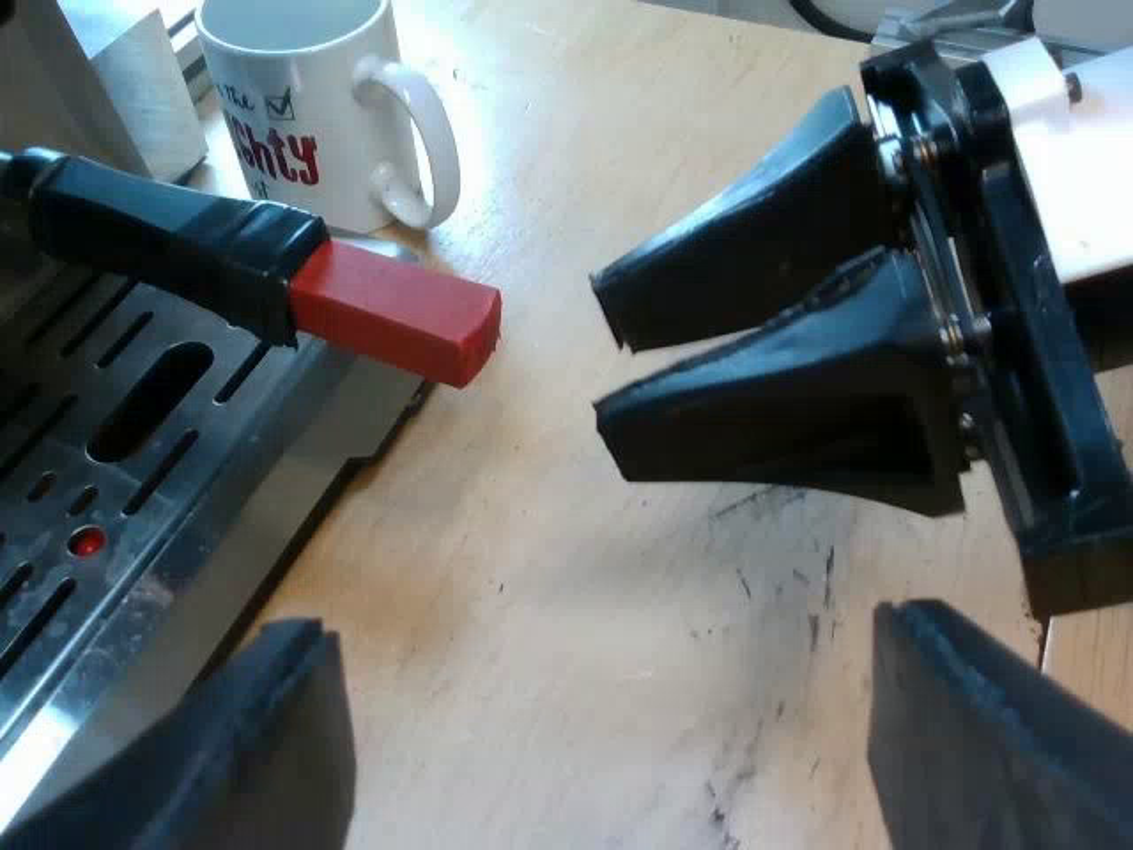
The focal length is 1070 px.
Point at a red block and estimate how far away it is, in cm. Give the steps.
Position in the image: (399, 316)
Edges: (291, 281), (494, 344)
Span in the image = √((494 - 291)² + (344 - 281)²) = 213 px
Real span ≈ 4.9 cm
Depth = focal length × real span / span in the image = 1070 × 4.9 / 213 = 24.6 cm
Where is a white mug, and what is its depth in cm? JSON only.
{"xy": [328, 107], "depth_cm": 44.6}
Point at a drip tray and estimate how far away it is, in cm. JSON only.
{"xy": [107, 479], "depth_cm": 33.7}
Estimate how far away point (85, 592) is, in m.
0.312
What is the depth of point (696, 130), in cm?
54.8
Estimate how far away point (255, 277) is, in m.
0.248
